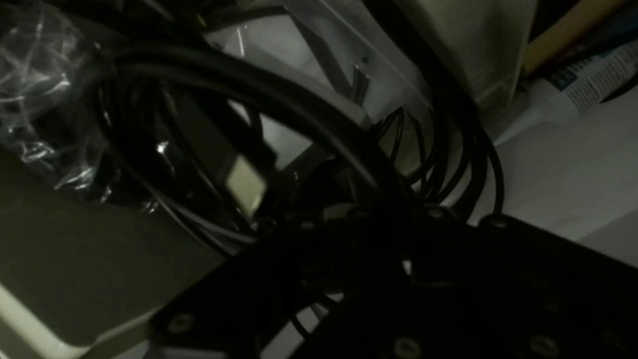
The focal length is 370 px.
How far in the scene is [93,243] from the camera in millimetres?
177

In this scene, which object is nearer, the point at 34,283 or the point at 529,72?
the point at 34,283

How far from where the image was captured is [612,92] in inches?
7.78

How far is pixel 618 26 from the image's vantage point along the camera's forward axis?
181mm

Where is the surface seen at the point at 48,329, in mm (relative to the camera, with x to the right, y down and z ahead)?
(-101, 55, 136)

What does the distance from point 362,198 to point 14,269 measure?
138mm

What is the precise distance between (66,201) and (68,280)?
0.153 feet

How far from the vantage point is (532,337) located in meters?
0.069

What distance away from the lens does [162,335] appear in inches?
2.90

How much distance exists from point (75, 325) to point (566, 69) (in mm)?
262

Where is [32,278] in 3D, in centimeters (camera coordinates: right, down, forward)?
(-11.4, 3.9, 14.5)

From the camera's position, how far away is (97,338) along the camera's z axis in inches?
5.66

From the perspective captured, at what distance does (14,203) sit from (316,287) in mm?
144

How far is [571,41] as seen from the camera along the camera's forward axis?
0.190m

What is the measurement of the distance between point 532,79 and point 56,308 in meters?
0.261

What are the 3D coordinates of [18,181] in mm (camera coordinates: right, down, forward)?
(-142, 0, 173)

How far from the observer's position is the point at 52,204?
6.94 inches

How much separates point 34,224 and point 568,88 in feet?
0.893

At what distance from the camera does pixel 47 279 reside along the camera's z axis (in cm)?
14.9
